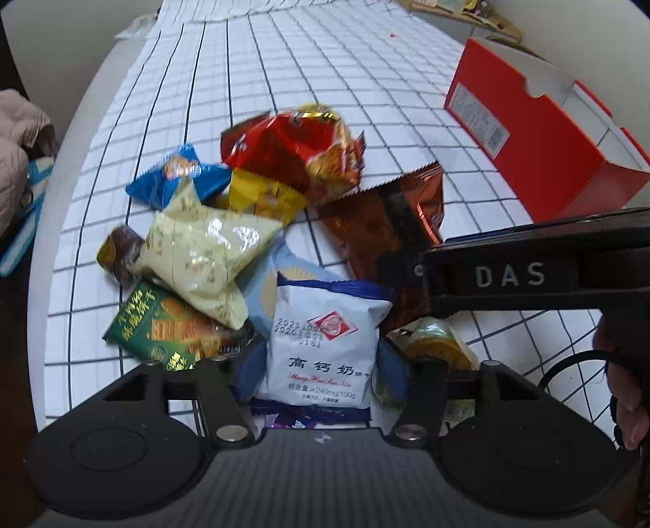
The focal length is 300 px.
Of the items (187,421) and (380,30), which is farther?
(380,30)

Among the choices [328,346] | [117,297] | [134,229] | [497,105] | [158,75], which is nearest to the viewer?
[328,346]

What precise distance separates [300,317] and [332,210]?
3.56 inches

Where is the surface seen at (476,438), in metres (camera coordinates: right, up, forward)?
(0.034, -0.037, 0.053)

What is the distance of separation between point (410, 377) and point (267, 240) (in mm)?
111

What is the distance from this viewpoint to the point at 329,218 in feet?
0.683

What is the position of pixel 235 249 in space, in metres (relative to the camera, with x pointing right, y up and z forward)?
(-0.047, 0.011, 0.158)

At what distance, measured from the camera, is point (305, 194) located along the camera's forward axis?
0.202m

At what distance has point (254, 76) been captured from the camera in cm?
32.7

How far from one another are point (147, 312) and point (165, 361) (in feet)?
0.111

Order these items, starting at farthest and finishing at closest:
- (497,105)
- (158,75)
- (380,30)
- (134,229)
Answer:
(380,30) → (158,75) → (497,105) → (134,229)

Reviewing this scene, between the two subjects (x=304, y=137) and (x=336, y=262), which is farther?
(x=336, y=262)

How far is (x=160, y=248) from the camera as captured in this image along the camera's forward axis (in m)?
0.152

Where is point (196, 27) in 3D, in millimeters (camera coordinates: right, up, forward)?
(-266, 512, 441)

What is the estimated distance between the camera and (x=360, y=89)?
32.9 cm

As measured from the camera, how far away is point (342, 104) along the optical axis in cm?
30.5

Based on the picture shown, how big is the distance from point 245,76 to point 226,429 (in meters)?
0.400

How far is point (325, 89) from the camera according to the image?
0.319 m

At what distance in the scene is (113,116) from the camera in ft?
0.910

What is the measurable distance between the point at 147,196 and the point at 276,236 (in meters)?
0.120

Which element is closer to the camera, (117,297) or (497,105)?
(117,297)

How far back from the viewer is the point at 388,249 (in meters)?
0.172

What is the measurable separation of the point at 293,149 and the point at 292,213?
0.046m
